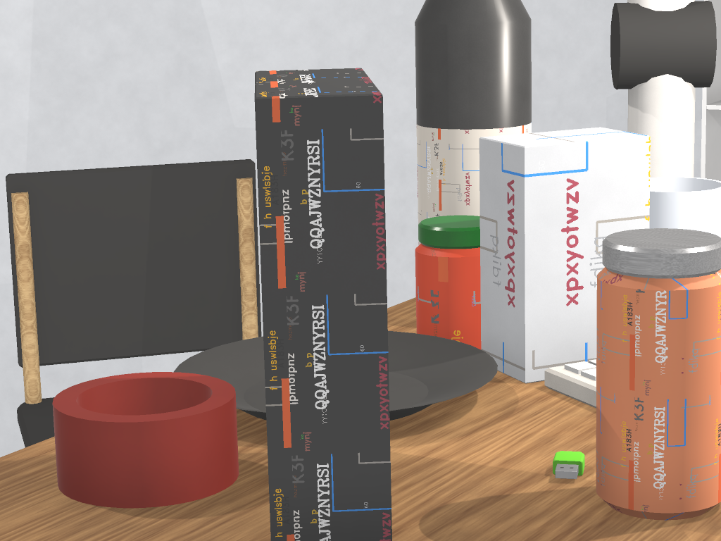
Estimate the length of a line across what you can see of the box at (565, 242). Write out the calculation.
Real span ≈ 16.0 cm
Edge pixels: (565, 130), (565, 363)
Span in pixels = 363 - 130 = 233 px
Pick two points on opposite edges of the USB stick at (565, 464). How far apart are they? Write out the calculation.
Real span ≈ 1.7 cm
Edge pixels: (553, 464), (584, 464)
Span in pixels = 584 - 553 = 31 px
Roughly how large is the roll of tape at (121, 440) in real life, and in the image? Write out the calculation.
Real span ≈ 10.0 cm
Edge pixels: (55, 444), (236, 435)
Span in pixels = √((236 - 55)² + (444 - 435)²) = 181 px
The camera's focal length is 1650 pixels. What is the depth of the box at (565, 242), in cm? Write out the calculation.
Depth = focal length × real span / span in pixels = 1650 × 16.0 / 233 = 113.3 cm
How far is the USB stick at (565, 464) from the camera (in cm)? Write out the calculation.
Depth = focal length × real span / span in pixels = 1650 × 1.7 / 31 = 90.5 cm
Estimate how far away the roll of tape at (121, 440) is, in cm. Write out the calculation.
Depth = focal length × real span / span in pixels = 1650 × 10.0 / 181 = 91.2 cm
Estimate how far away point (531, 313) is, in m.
1.10
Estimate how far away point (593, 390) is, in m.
1.05
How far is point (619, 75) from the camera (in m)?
1.46
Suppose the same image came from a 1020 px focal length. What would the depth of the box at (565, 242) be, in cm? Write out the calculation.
Depth = focal length × real span / span in pixels = 1020 × 16.0 / 233 = 70.0 cm
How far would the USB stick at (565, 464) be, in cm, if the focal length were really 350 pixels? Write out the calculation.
Depth = focal length × real span / span in pixels = 350 × 1.7 / 31 = 19.2 cm
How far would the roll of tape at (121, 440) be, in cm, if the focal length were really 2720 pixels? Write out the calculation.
Depth = focal length × real span / span in pixels = 2720 × 10.0 / 181 = 150.3 cm
